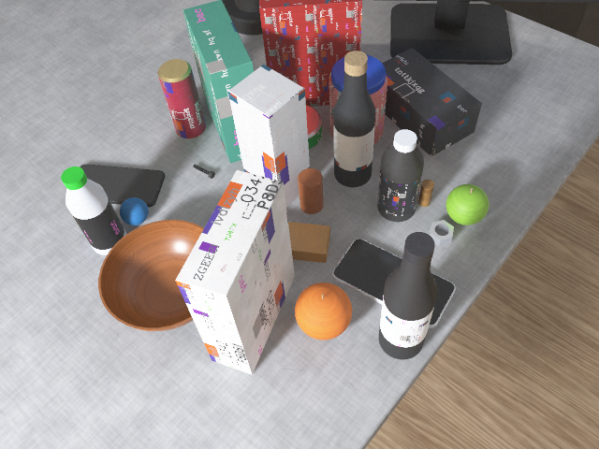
Prompt: What is the Euclidean distance between the nut at (442, 227) and the bottle at (354, 124)? No need to be exact. Answer in a sentence.
Response: The nut at (442, 227) and the bottle at (354, 124) are 20 centimetres apart.

Prompt: Please report the distance between the lens and the box at (310, 40). No need to be exact. Answer in a sentence.
Response: Along the camera's viewing axis, the box at (310, 40) is 94 centimetres out.

Prompt: is the bottle at (354, 124) nearer to camera compared to the phone at (126, 182)
Return a boolean.
Response: true

Prompt: What's the distance from my viewpoint to the nut at (442, 227)? No need to be exact. Answer in a sentence.
Response: The z-distance from the camera to the nut at (442, 227) is 89 centimetres.

Prompt: pixel (274, 219) further than 200 centimetres from cam
Return a boolean.
Response: false

Prompt: depth from camera for pixel (390, 52)
No need to be exact. Answer in a sentence.
Response: Pixel (390, 52) appears at a camera distance of 112 centimetres.

Prompt: Pixel (251, 18): how much farther than pixel (440, 317)? No need to be exact. Answer in a sentence.
Response: The distance from the camera to pixel (251, 18) minus the distance to pixel (440, 317) comes out to 35 centimetres.

Prompt: The phone at (126, 182) to the box at (310, 40), how far? No need to be exact. Answer in a sentence.
Response: Taking depth into account, the phone at (126, 182) and the box at (310, 40) are 37 centimetres apart.

